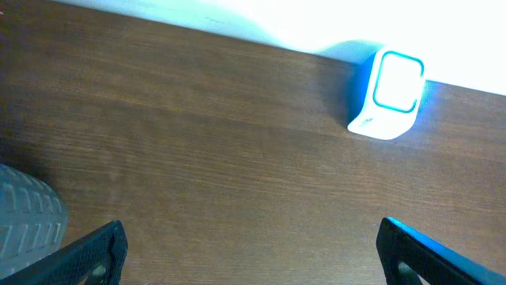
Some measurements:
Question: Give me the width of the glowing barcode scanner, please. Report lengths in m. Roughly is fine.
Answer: 0.10 m.

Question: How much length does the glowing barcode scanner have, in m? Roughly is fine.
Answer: 0.14 m.

